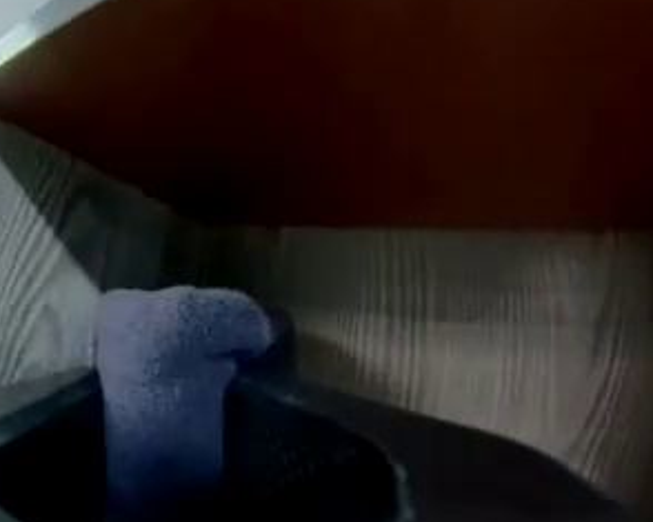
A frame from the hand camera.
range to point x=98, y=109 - 2 in.
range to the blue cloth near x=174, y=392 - 3 in.
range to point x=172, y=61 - 2 in.
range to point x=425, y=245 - 6 in.
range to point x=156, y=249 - 5 in.
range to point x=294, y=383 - 3 in.
